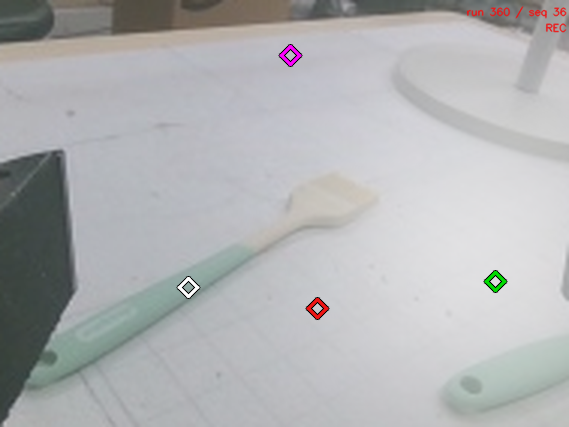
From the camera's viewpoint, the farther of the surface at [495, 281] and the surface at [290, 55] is the surface at [290, 55].
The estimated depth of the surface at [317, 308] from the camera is 0.27 metres.
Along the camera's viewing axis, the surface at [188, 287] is 0.26 metres out.
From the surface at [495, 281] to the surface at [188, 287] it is 0.14 metres.
